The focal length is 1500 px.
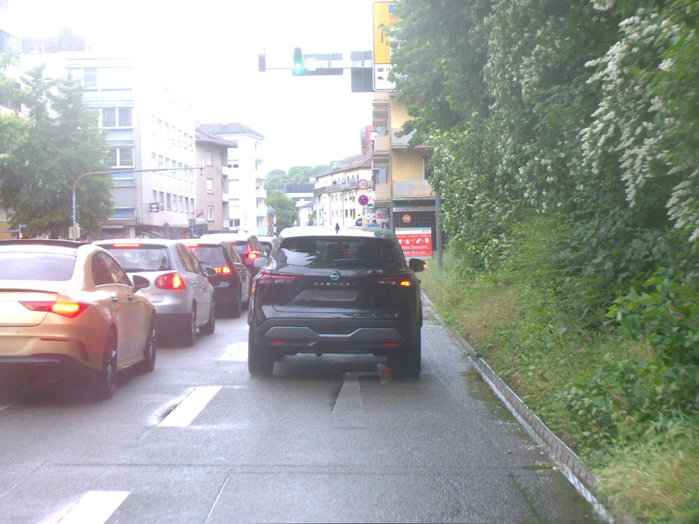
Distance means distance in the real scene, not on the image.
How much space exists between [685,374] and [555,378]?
11.2ft

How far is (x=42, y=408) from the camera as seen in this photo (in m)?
12.9

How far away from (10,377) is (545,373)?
15.9 feet

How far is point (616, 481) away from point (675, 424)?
1.36 m

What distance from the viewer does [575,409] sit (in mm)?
9716

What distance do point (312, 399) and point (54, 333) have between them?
9.29 feet

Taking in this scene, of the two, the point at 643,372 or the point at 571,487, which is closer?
the point at 643,372

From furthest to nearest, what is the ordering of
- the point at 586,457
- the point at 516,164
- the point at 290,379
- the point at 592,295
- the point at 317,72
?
1. the point at 317,72
2. the point at 290,379
3. the point at 516,164
4. the point at 592,295
5. the point at 586,457

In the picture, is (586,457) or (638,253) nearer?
(586,457)

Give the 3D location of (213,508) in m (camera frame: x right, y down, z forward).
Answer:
(-0.76, 1.36, 8.32)

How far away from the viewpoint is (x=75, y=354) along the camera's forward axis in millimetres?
12844

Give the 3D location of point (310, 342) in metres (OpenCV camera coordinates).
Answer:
(-0.38, 0.79, 14.79)

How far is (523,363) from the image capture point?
14.2 m

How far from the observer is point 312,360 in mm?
14907

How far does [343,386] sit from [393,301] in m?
0.98

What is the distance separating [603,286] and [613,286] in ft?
0.30

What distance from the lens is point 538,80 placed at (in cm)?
1291

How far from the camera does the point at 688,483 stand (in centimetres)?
696

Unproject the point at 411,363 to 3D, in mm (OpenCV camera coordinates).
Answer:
(627, 1027, 15188)

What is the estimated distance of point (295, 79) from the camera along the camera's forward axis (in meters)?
50.0

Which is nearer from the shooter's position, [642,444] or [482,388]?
[642,444]

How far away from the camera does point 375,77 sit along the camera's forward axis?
50534 millimetres

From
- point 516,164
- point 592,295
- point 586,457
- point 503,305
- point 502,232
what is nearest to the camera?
point 586,457
